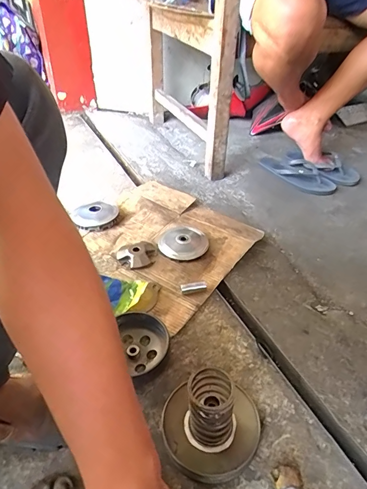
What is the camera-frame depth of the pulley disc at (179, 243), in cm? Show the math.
Edge pixels: (156, 243), (209, 243)
Physical span across the view ≈ 12.0 cm
Span in pixels = 209 - 156 = 53 px
Focal length ≈ 360 px
Distance from the camera = focal length · physical span / span in pixels = 360 · 12.0 / 53 = 81.5 cm
